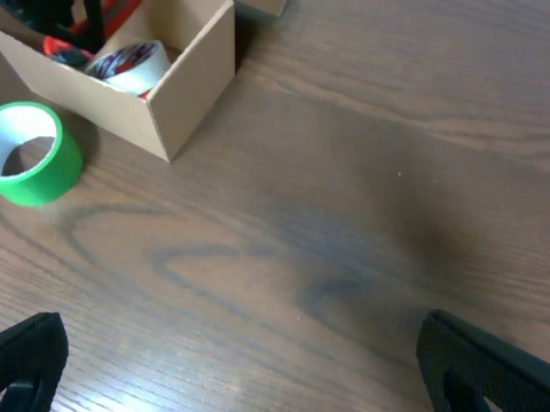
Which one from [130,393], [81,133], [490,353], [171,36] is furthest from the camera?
[171,36]

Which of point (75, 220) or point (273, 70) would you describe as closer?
point (75, 220)

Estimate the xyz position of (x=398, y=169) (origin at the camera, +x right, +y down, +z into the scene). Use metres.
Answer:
(0.123, -0.037, 0.389)

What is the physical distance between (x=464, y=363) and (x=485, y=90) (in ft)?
1.450

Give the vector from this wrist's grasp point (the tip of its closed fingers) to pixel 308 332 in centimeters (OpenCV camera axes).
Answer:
(3.7, 7.3, 22.4)

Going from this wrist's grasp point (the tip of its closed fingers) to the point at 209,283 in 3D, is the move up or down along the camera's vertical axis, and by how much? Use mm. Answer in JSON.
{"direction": "down", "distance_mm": 34}

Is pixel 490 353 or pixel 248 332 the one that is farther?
pixel 248 332

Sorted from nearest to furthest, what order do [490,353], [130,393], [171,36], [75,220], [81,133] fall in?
[490,353] → [130,393] → [75,220] → [81,133] → [171,36]

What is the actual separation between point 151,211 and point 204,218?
5.2cm

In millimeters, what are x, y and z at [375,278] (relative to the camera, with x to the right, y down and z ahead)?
(88, 65, 342)

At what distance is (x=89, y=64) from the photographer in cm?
35.4

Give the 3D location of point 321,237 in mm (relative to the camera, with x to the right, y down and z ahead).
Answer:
(42, 29, 354)

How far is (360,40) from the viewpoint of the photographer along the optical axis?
45.9 centimetres

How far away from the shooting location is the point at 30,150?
0.362 metres

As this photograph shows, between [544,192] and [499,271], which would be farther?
[544,192]

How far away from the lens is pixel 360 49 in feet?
1.485

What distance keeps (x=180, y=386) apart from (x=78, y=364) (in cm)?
8.7

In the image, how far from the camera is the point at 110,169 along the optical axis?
36.2cm

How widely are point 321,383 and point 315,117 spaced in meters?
0.262

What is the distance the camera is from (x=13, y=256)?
1.050 feet

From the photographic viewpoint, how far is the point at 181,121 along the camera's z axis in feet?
1.155

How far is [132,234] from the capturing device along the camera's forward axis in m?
0.339

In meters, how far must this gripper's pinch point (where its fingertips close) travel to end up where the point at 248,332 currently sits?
0.232

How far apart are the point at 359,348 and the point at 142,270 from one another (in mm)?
199

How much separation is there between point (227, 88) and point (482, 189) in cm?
28.5

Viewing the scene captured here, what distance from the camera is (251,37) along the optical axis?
1.473ft

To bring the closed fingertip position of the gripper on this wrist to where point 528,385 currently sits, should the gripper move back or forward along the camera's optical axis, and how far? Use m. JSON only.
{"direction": "back", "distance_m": 0.030}
